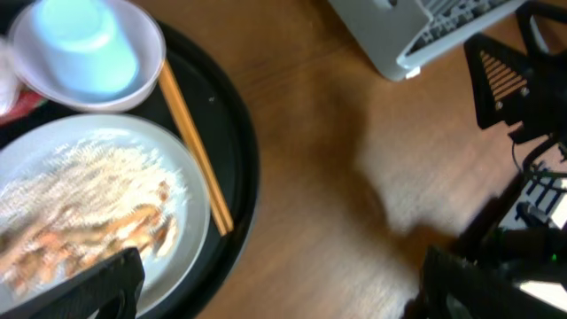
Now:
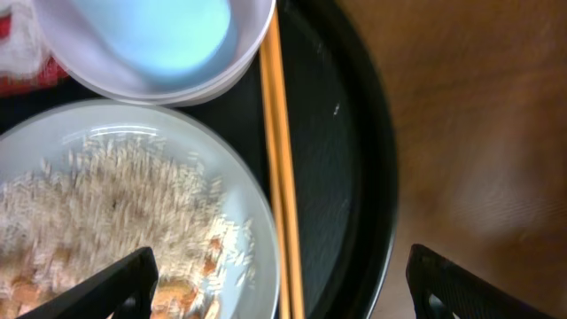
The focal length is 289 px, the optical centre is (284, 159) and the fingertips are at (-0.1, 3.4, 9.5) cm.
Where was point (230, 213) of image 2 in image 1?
[166, 166]
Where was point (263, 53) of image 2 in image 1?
[159, 78]
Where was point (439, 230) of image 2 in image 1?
[285, 148]
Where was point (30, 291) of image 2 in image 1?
[50, 235]
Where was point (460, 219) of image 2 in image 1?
[293, 140]
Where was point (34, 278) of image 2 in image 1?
[51, 227]
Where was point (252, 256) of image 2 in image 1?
[187, 186]
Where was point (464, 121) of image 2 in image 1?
[280, 92]
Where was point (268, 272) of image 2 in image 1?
[199, 192]
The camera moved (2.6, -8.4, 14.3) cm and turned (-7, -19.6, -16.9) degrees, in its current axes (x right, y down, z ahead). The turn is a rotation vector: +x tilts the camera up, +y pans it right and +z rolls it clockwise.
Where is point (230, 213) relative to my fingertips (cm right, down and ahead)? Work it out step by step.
Match in image 1: (166, 166)
Lens distortion: small
With the camera's turn undone = (166, 166) rotated by (7, 19.6, 16.9) degrees = (277, 113)
Shift in y = 113 - 213 = -100 px
Pixels from centre = 113 - 159 = -46 px
Depth = (focal length · move down - pixels from centre · move ahead) / shift = (289 · (-8.4) - (-46) · 14.3) / (-100) = (-2427.6 - (-657.8)) / (-100) = -1769.8 / (-100) = 17.7 cm
Right of the camera = (x - centre x) · depth / focal length = (230 - 284) · 17.7 / 289 = -3.3 cm
Down from the camera = (y - centre y) · depth / focal length = (213 - 159) · 17.7 / 289 = 3.3 cm
From the fingertips = (right, down, depth) - fingertips = (-3.3, 3.3, 17.7) - (-0.1, 3.4, 9.5) = (-3.2, -0.1, 8.2) cm
Between the fingers? no
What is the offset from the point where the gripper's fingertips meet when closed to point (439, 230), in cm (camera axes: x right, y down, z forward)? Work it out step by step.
Match in image 1: (285, 148)
Lens distortion: small
With the camera's turn undone = (285, 148) rotated by (7, 19.6, 16.9) degrees = (396, 127)
Shift in y = 127 - 230 = -103 px
Pixels from centre = 127 - 159 = -32 px
Depth = (focal length · move down - pixels from centre · move ahead) / shift = (289 · (-8.4) - (-32) · 14.3) / (-103) = (-2427.6 - (-457.6)) / (-103) = -1970 / (-103) = 19.1 cm
Right of the camera ≈ 10.4 cm
Down from the camera ≈ 4.7 cm
From the fingertips = (right, down, depth) - fingertips = (10.4, 4.7, 19.1) - (-0.1, 3.4, 9.5) = (10.5, 1.3, 9.6) cm
Between the fingers? no
